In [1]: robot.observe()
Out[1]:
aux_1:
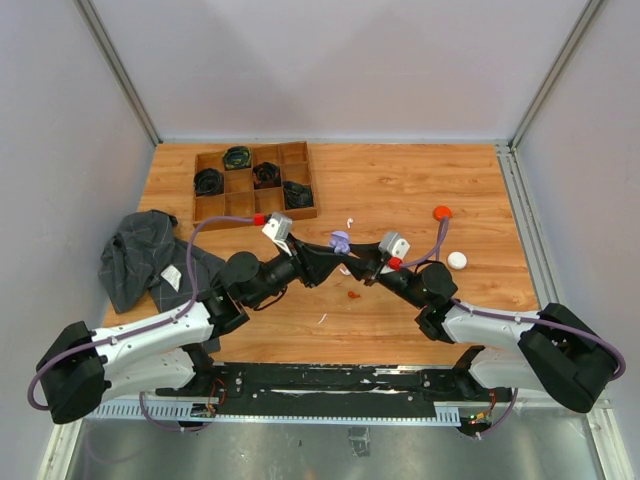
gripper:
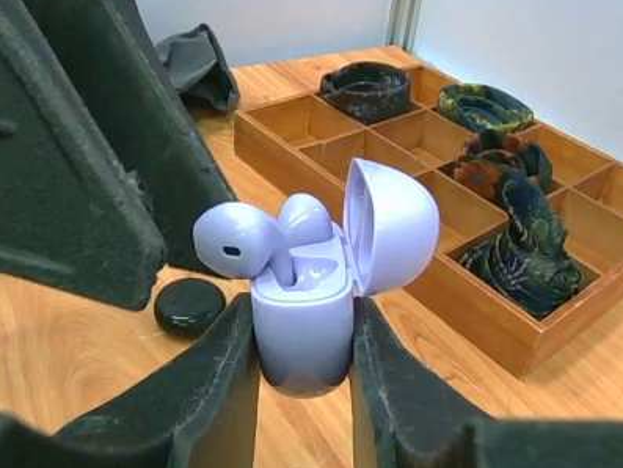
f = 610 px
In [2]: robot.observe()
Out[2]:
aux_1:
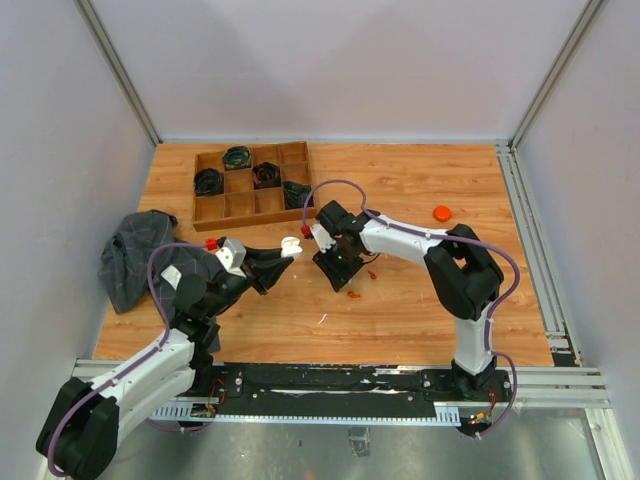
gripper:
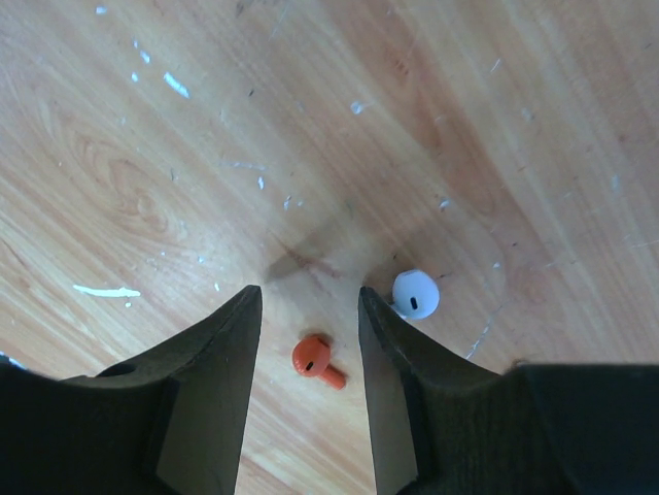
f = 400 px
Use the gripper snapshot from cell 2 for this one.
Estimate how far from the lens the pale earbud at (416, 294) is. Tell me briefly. Estimated at 13.8 cm.
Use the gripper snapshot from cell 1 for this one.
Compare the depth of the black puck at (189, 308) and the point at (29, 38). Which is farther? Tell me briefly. The black puck at (189, 308) is the farther one.
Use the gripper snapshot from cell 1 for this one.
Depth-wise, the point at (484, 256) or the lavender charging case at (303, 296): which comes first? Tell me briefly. The lavender charging case at (303, 296) is nearer the lens.
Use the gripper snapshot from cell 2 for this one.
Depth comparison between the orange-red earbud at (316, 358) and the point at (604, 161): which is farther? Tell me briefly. It's the orange-red earbud at (316, 358).
